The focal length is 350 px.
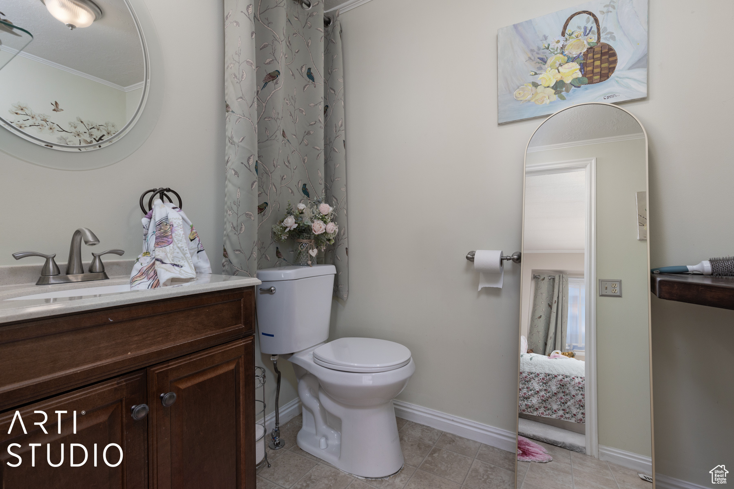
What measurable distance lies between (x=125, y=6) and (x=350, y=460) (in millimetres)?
2001

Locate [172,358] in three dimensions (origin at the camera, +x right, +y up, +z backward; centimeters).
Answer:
(-51, -30, -92)

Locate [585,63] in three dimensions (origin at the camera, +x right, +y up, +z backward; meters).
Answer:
(0.94, 0.78, -1.53)

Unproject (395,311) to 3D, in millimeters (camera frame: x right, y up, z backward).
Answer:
(164, -383, -2023)

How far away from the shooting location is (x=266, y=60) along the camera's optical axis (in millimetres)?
1772

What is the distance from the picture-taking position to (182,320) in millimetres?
947

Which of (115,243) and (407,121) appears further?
(407,121)

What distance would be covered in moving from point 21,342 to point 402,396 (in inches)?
68.4

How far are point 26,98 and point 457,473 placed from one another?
2.08m

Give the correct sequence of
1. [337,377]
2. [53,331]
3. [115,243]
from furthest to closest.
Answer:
[337,377] → [115,243] → [53,331]

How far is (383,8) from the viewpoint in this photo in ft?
6.74

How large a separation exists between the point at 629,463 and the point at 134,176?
211 centimetres

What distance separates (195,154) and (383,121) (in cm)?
104

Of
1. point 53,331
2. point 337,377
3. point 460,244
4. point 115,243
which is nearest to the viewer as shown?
point 53,331

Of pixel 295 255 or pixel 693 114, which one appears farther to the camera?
pixel 295 255

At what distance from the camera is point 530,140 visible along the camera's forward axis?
1617 mm

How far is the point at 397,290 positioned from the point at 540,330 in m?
0.76

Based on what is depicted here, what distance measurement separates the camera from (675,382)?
1.38 m

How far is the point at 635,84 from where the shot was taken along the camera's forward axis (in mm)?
1440

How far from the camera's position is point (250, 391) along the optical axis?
3.72 feet

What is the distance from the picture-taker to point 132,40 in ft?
4.28

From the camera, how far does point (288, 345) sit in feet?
5.57
